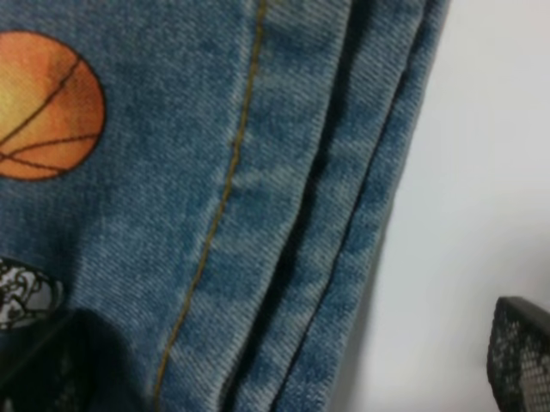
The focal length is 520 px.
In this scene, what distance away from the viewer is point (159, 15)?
0.307ft

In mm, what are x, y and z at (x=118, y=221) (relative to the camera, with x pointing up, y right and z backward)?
(-3, -30, -100)

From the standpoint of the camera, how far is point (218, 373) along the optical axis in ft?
0.319

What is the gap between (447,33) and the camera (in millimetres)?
101

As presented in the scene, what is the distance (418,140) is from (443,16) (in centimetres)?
2.3

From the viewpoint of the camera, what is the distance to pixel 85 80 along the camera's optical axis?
0.095 m

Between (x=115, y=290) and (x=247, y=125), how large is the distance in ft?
0.133

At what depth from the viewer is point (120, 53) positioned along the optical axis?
0.311 ft

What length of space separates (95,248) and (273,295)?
0.035 meters

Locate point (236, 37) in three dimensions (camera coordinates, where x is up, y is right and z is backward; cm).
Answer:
(3.0, -0.7, -9.3)

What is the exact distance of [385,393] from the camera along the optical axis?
11.9cm

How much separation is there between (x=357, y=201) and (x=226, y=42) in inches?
1.52

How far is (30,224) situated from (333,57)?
0.064 m

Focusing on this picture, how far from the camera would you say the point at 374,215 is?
103 millimetres

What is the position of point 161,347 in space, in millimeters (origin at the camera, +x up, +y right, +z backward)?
(-26, -22, -99)

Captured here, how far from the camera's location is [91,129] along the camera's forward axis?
9.7 cm

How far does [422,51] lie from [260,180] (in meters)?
0.039

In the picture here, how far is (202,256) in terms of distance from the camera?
0.320 feet
